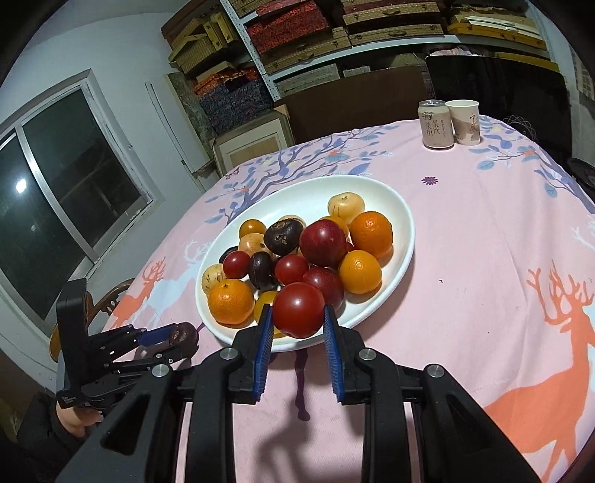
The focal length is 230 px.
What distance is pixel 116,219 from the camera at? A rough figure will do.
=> Approx. 106cm
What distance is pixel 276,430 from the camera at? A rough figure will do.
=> Approx. 14cm
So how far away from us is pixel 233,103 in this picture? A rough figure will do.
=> Approx. 133cm
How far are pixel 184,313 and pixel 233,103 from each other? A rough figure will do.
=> Approx. 159cm
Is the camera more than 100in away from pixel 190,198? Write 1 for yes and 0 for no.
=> 0
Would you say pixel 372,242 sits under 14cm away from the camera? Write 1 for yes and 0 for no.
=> 0
